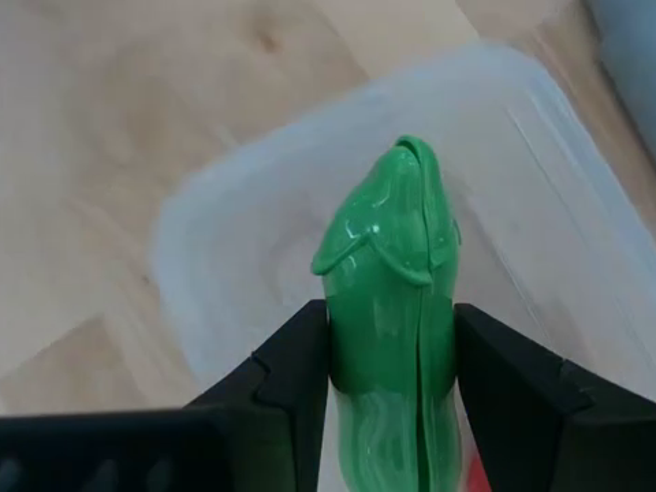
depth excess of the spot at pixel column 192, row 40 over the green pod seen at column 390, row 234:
9 cm
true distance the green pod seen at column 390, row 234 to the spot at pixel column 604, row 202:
11 cm
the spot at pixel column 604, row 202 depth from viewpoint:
15 cm
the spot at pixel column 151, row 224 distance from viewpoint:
17 cm
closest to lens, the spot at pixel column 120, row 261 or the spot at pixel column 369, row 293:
the spot at pixel column 369, row 293
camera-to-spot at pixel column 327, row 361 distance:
9 cm
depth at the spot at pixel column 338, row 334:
9 cm
